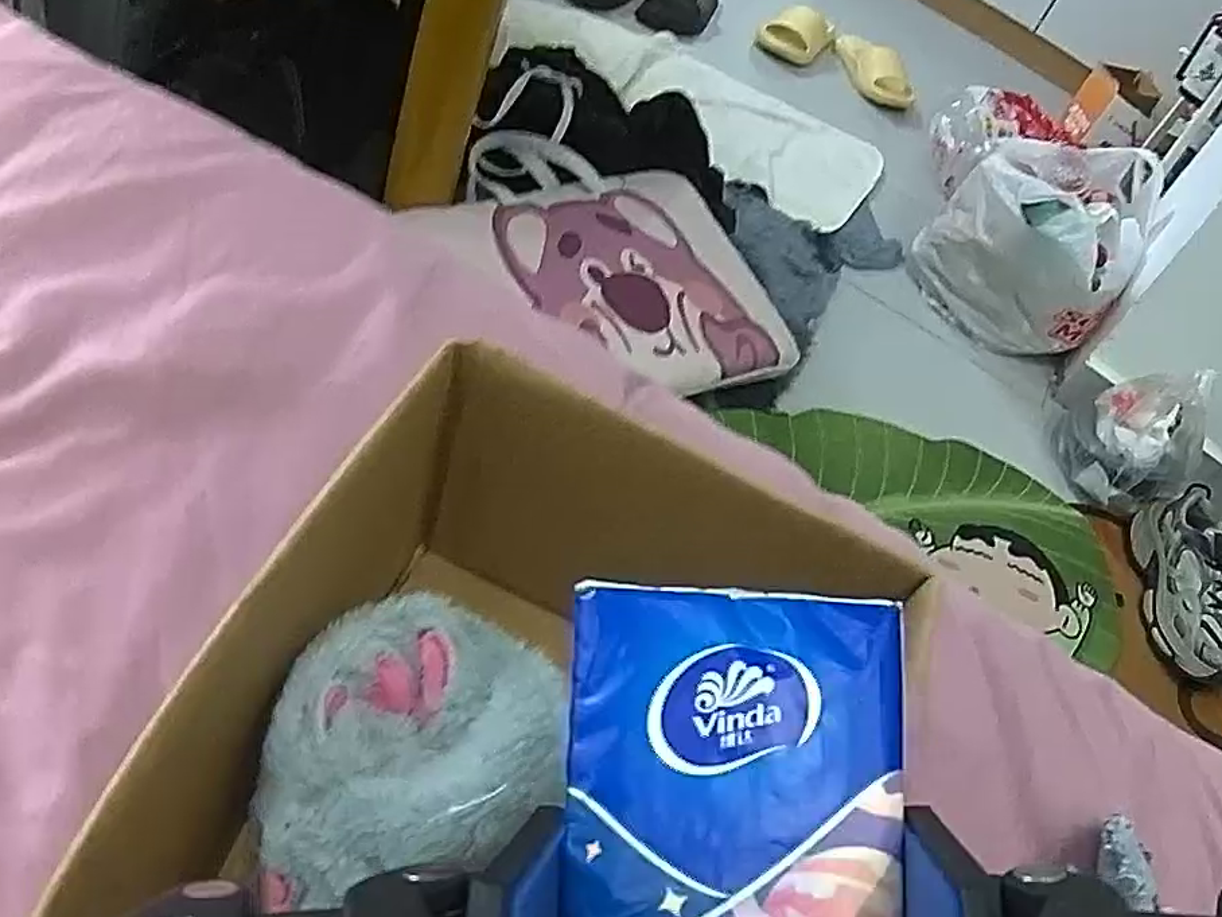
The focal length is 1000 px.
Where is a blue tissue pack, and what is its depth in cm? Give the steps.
Location: (735, 727)
Edges: (563, 820), (902, 830)
Size in pixels = sqrt((902 - 563)^2 + (830 - 820)^2) = 339 px
True size: about 4.7 cm
Depth = focal length * true size / size in pixels = 1000 * 4.7 / 339 = 13.9 cm
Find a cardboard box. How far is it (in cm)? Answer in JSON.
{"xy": [495, 490], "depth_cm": 29.4}
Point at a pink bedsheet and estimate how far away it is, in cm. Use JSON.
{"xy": [18, 345], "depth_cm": 29.5}
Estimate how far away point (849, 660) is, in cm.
14.1
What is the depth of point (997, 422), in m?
1.238
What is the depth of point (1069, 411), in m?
1.250
